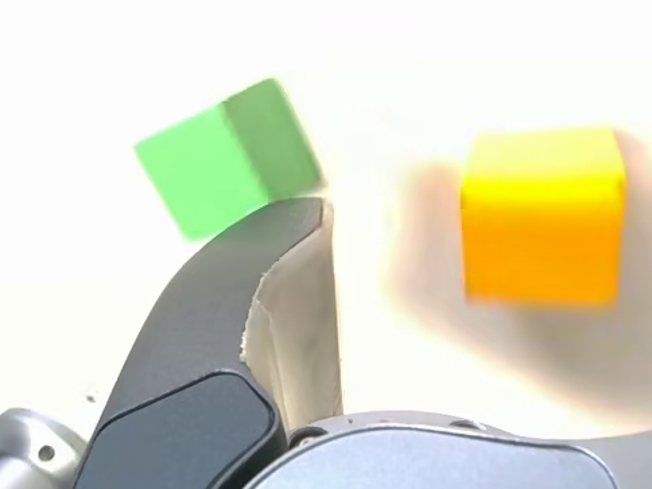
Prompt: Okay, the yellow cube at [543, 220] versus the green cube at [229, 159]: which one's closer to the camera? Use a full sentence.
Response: Checking the yellow cube at [543, 220] against the green cube at [229, 159], the one with less depth is the yellow cube.

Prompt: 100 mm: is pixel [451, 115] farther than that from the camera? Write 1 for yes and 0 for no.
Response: 1

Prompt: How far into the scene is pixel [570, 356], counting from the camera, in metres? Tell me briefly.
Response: The depth of pixel [570, 356] is 0.20 m.

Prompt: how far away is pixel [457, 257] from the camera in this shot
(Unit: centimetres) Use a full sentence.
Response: Seen from the camera, pixel [457, 257] lies at a depth of 20 cm.

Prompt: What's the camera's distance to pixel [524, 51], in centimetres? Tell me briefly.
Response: Pixel [524, 51] is at a depth of 16 cm.

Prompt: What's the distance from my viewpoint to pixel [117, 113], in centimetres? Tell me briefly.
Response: Pixel [117, 113] sits 22 cm from the camera.

